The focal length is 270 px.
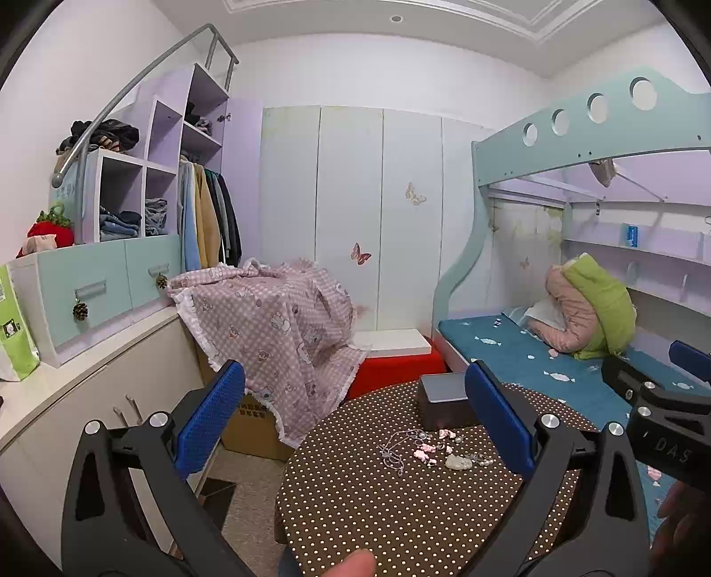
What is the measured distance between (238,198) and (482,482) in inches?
65.38

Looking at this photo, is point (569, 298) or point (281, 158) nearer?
point (569, 298)

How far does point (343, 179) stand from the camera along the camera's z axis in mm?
1559

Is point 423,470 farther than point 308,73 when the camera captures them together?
No

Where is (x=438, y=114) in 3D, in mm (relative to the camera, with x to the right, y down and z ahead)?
(556, -1151, 1507)

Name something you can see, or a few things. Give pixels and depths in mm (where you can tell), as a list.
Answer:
- box [445,400]: 410 mm
- chain [389,452]
- pendant [458,463]: 327 mm

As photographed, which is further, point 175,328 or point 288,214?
point 288,214

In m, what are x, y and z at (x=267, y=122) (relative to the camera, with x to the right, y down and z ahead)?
(-0.559, -1.029, 1.433)

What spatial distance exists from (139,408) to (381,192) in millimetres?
1611

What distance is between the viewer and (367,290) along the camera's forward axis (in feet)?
5.615

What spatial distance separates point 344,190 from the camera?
1.575 metres

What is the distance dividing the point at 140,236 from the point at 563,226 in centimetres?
264.0

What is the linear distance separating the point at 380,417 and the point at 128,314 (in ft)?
2.795

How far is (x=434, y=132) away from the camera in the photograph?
1526 mm

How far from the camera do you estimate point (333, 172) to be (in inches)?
60.92

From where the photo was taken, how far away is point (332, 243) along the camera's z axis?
5.369 ft

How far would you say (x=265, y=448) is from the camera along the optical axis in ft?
3.443

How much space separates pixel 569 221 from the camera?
1.636 m
